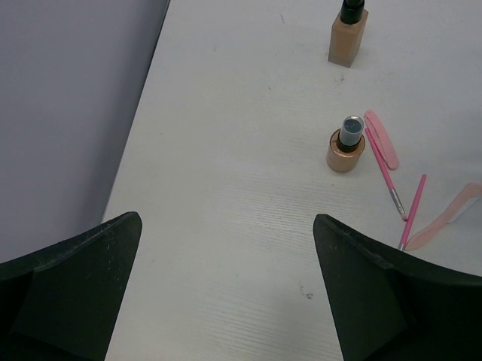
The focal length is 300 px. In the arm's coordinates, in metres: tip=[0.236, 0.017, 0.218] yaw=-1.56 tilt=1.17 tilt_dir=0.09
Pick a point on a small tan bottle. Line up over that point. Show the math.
Small tan bottle: at (349, 25)
Going straight down, the gripper lands at: (268, 248)
Gap right in the picture: about 0.103 m
Gap up in the picture: about 0.236 m
Picture right, in the arm's axes = (cos(yaw), sin(yaw)) = (cos(-1.56), sin(-1.56)) = (0.011, -1.000)
Picture up, in the arm's axes = (-sin(yaw), cos(yaw)) = (1.000, 0.011)
Move = gap right * picture right + gap up * picture up = 0.103 * (0.011, -1.000) + 0.236 * (1.000, 0.011) = (0.237, -0.100) m
Goal = tip + move = (0.236, 0.017) + (0.237, -0.100) = (0.473, -0.083) m
Length of the move = sqrt(0.237^2 + (-0.100)^2) = 0.257 m
Lined up to begin with (within 0.02 m)? 0.257 >= 0.02, so no
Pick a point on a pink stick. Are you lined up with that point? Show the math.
Pink stick: at (416, 202)
Going straight down, the gripper lands at: (268, 248)
Gap right in the picture: about 0.165 m
Gap up in the picture: about 0.047 m
Picture right, in the arm's axes = (cos(yaw), sin(yaw)) = (cos(-1.56), sin(-1.56)) = (0.011, -1.000)
Picture up, in the arm's axes = (-sin(yaw), cos(yaw)) = (1.000, 0.011)
Move = gap right * picture right + gap up * picture up = 0.165 * (0.011, -1.000) + 0.047 * (1.000, 0.011) = (0.049, -0.164) m
Goal = tip + move = (0.236, 0.017) + (0.049, -0.164) = (0.285, -0.147) m
Length of the move = sqrt(0.049^2 + (-0.164)^2) = 0.171 m
Lined up (within 0.02 m)? 0.171 >= 0.02, so no
